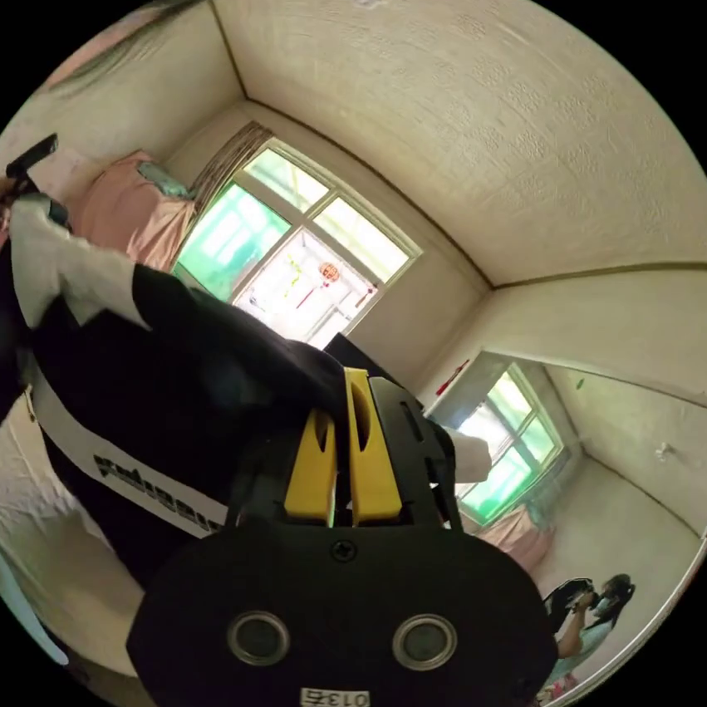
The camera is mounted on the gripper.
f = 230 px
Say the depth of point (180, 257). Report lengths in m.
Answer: The depth is 1.532 metres.
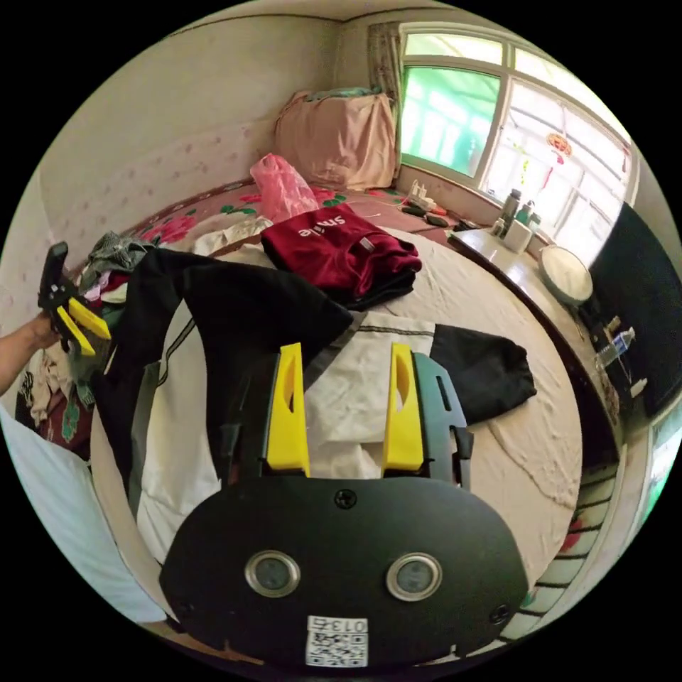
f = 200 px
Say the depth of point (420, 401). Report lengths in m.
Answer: The depth is 0.079 metres.
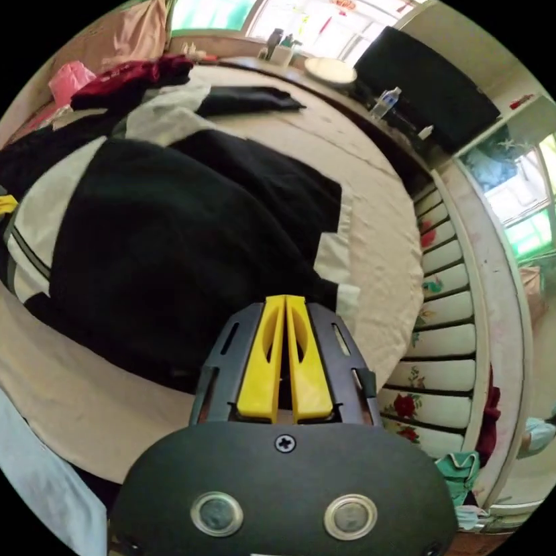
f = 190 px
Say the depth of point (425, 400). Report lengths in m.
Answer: The depth is 0.400 metres.
